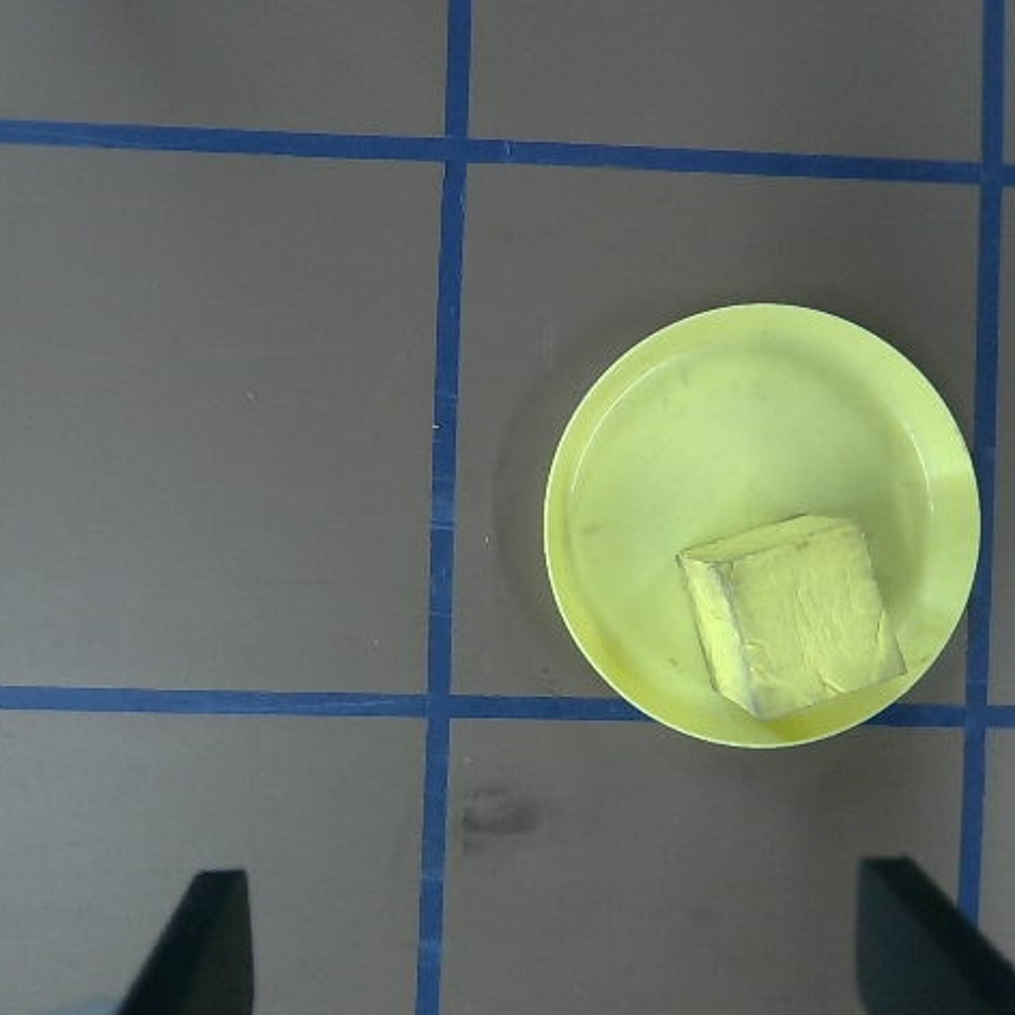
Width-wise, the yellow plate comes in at 18.5 cm.
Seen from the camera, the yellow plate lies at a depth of 42.8 cm.
